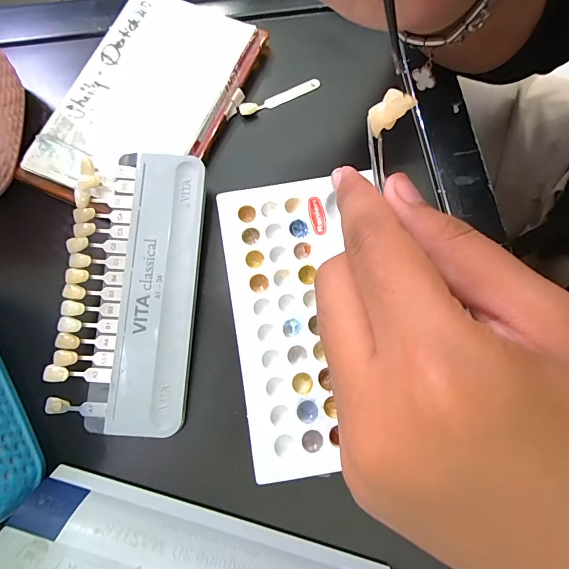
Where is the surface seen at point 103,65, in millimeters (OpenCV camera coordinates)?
(-111, -134, 222)

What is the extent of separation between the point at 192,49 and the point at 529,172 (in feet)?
1.06

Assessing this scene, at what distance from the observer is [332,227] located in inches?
7.92

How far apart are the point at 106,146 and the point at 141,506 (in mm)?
189

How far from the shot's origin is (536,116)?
35.1cm

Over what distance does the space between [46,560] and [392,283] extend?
0.17m

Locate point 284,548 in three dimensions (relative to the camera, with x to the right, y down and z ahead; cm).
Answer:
(0.0, 11.9, 16.4)

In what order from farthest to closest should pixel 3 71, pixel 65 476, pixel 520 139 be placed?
pixel 520 139
pixel 3 71
pixel 65 476

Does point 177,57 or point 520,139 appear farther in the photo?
point 520,139

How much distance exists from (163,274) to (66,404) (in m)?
0.08

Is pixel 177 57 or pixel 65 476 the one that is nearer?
pixel 65 476

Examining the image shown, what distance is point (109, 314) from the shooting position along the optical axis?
190 mm

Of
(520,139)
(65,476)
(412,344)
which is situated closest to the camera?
(412,344)

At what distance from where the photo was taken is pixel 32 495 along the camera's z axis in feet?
0.53

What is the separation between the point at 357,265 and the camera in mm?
95

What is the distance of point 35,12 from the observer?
0.829ft

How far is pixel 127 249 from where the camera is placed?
193 mm

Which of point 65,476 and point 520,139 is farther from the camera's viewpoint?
point 520,139

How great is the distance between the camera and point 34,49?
24.4cm

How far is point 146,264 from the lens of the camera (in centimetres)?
19.1

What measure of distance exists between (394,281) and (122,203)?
0.551ft

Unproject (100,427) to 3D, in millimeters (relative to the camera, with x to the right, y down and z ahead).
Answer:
(-92, 72, 182)

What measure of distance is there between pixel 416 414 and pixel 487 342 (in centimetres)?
2.0
